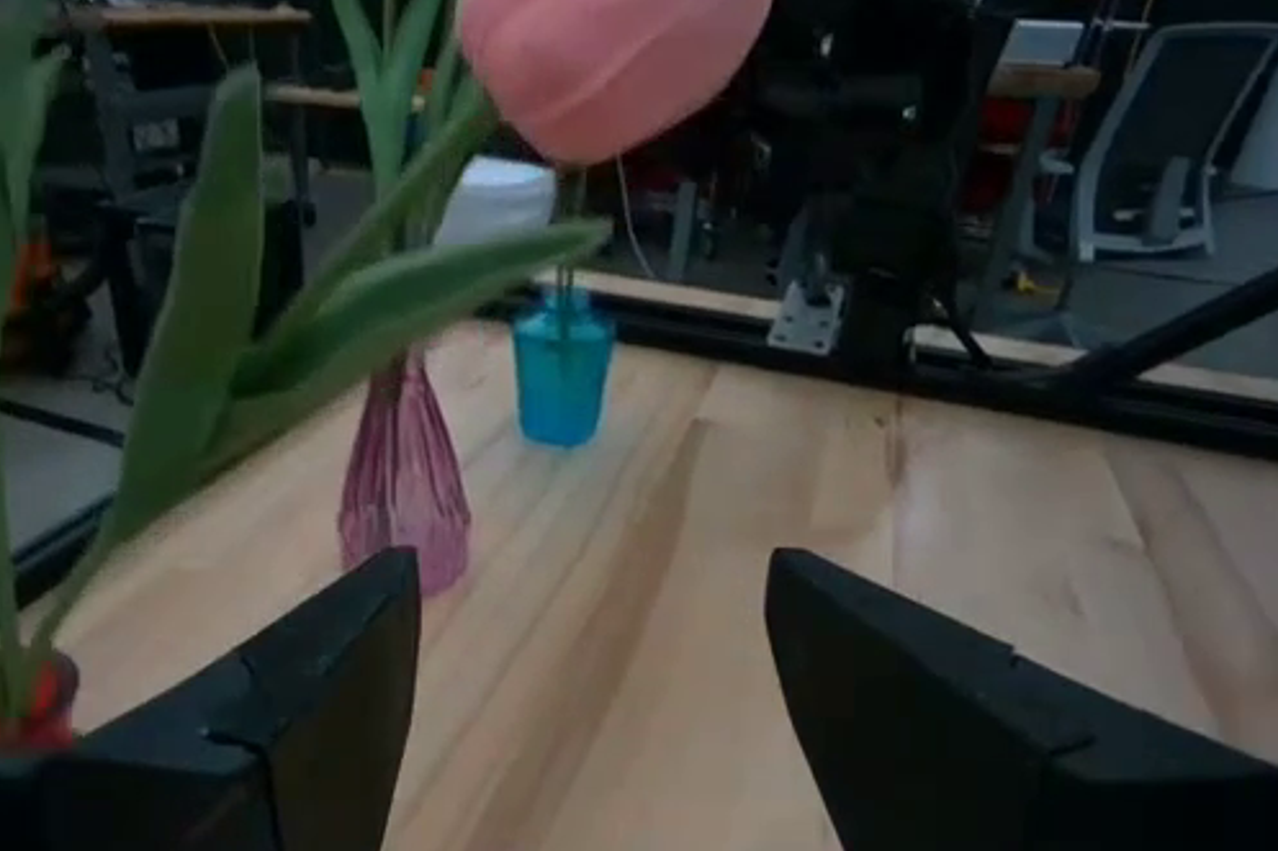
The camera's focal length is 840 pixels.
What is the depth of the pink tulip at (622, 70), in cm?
12.3
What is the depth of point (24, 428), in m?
2.236
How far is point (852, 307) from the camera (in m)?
0.649
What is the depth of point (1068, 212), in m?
2.518
